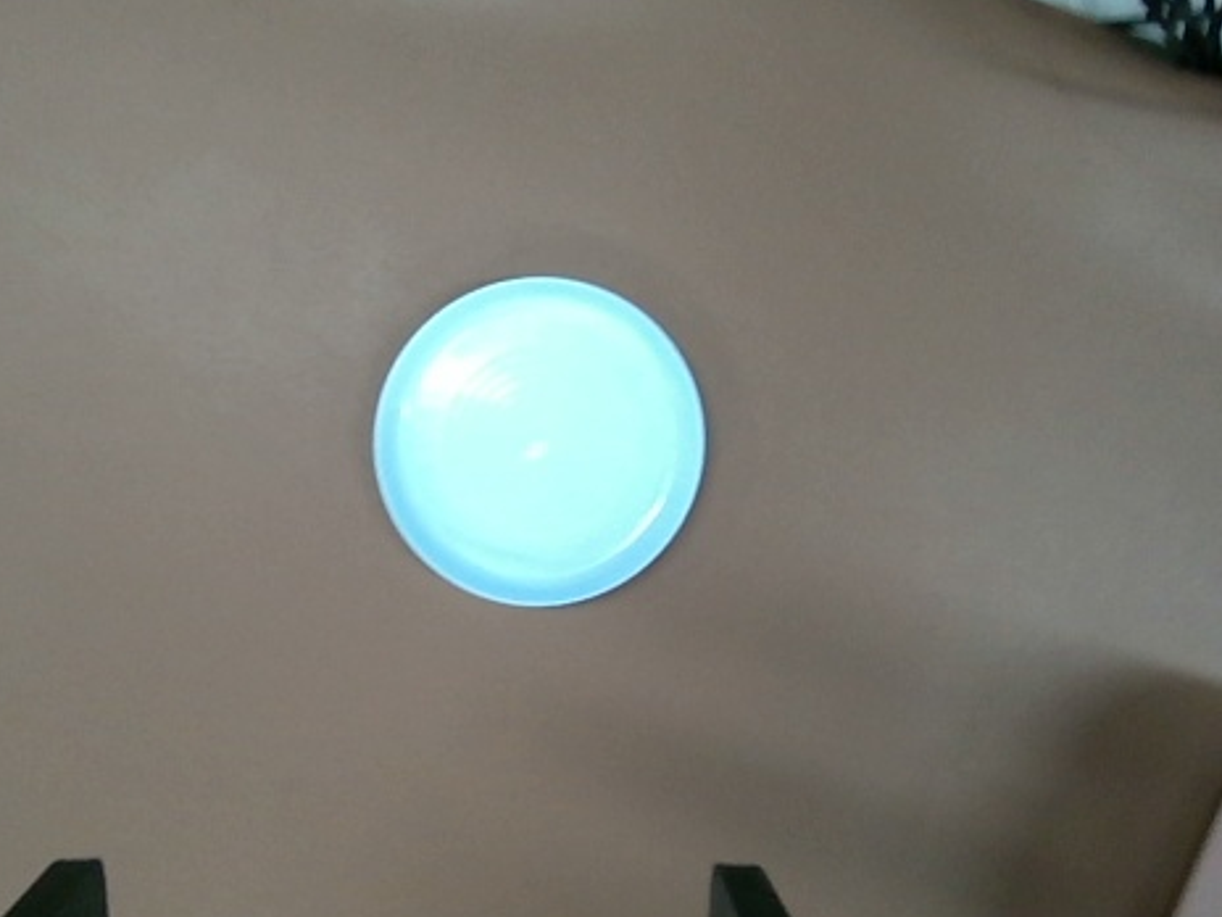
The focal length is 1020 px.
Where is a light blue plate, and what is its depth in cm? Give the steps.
Position in the image: (543, 412)
Endpoints: (375, 441), (704, 441)
Size in pixels = 704 - 375 = 329 px
Physical size ≈ 18.7 cm
Distance = focal length * physical size / size in pixels = 1020 * 18.7 / 329 = 58.0 cm
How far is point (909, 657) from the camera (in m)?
0.588
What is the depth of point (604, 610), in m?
0.603
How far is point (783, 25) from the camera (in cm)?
57.0
